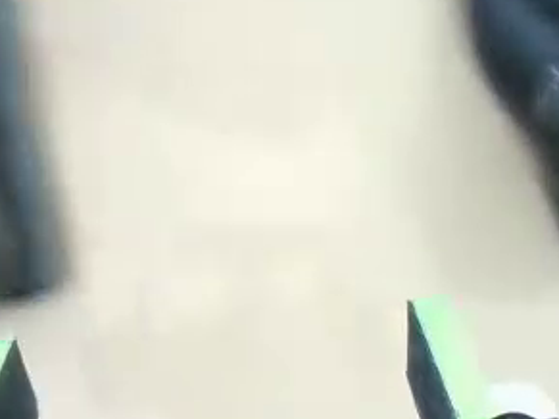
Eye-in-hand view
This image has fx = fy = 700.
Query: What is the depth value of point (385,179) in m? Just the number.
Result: 0.409
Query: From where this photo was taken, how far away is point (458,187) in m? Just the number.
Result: 0.412
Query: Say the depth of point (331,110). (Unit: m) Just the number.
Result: 0.412
